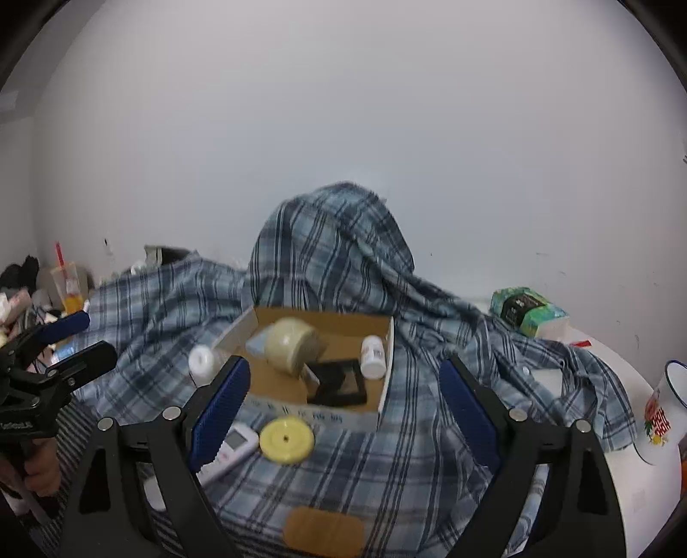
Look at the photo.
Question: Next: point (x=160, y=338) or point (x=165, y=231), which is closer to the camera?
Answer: Going with point (x=160, y=338).

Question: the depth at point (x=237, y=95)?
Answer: 44.1 cm from the camera.

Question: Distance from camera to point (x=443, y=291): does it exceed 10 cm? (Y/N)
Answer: Y.

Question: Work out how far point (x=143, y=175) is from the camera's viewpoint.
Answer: Roughly 57.0 cm.

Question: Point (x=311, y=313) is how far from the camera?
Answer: Estimated at 42.1 cm.

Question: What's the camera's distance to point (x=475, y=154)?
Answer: 40.6 cm from the camera.

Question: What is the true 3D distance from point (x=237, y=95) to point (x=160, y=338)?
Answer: 52.9 cm or so.

